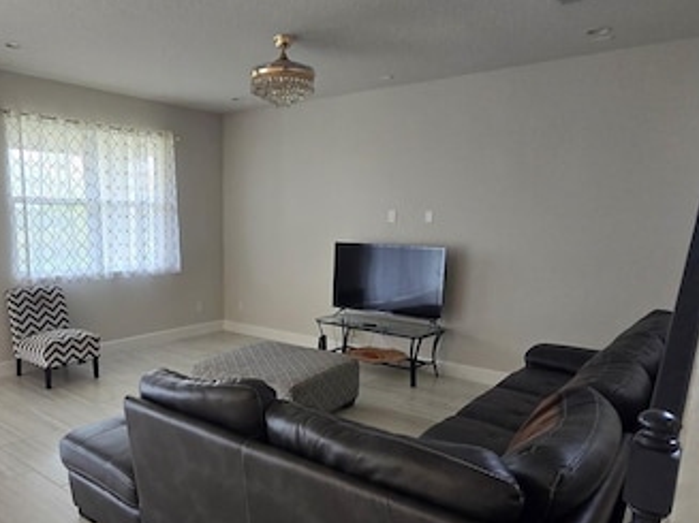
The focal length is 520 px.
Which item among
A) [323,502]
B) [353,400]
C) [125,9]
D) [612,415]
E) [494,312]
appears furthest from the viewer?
[494,312]

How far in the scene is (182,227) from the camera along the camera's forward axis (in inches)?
232

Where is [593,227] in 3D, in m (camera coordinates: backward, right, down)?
(-4.43, 1.78, -0.21)

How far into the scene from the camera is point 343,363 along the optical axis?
12.5 ft

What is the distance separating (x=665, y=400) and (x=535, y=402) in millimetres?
2116

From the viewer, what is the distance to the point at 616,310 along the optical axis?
4.37m

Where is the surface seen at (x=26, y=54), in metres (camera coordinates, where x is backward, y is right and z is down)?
(-3.72, -2.46, -1.56)

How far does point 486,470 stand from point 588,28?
11.3ft

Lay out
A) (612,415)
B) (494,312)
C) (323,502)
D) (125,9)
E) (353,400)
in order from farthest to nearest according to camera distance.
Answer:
(494,312) → (353,400) → (125,9) → (612,415) → (323,502)

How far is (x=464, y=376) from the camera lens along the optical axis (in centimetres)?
489

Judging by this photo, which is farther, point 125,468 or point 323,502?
point 125,468

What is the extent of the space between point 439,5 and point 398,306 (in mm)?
2576

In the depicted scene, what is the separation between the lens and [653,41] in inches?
164

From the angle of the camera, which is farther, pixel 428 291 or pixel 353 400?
pixel 428 291

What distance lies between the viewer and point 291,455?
1.41 m

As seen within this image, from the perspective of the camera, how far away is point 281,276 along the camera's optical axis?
19.5ft

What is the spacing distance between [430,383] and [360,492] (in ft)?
11.5

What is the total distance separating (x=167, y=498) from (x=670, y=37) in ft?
14.0

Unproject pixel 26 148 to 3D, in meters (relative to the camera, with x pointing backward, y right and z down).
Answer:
(-4.27, -2.88, -1.00)

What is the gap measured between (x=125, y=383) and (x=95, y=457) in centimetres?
231

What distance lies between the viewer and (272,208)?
5.97 metres

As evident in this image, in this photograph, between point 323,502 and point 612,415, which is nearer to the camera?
point 323,502

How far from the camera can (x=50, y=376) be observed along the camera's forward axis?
3888 millimetres
